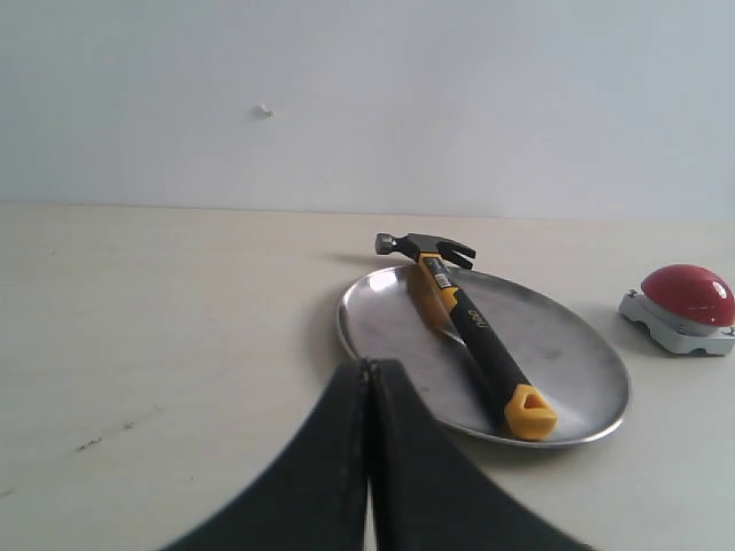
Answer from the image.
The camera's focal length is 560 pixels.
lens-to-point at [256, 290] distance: 54.1cm.
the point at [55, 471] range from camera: 33.1cm.
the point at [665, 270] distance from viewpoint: 59.3cm.
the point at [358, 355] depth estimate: 47.4cm.
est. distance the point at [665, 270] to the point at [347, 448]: 60.0cm.
